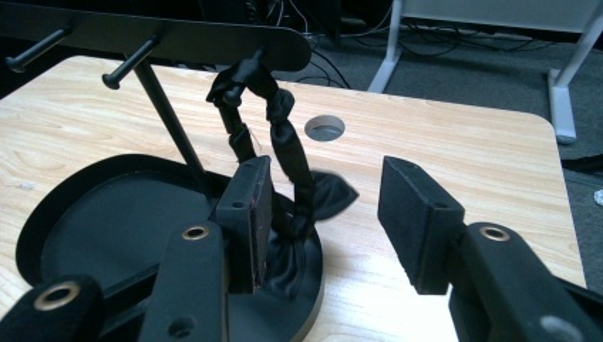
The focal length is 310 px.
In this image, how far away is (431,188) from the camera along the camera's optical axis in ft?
0.26

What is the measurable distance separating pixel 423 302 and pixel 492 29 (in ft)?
6.07

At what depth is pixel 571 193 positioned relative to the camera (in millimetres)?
978

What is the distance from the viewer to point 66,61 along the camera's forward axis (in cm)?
58.0

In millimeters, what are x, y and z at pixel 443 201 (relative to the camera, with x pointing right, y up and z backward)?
(34, -7, -74)

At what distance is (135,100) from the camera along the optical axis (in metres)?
0.47

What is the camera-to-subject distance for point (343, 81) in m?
1.53

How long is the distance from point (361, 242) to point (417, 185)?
0.20 m

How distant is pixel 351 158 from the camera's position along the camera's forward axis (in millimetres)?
343

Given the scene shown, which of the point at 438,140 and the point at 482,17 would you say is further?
the point at 482,17

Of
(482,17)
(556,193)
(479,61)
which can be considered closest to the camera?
(556,193)

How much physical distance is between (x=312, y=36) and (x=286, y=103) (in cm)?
183.5

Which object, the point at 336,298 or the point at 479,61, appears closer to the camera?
the point at 336,298

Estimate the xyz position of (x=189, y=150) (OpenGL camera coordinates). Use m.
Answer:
(-0.097, 0.018, -0.270)

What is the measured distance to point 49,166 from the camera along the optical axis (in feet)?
1.28

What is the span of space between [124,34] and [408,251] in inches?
7.59

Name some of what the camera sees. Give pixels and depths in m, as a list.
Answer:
- black metal T-shaped stand [171,39]: 0.171 m

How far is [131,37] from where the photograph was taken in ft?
0.59
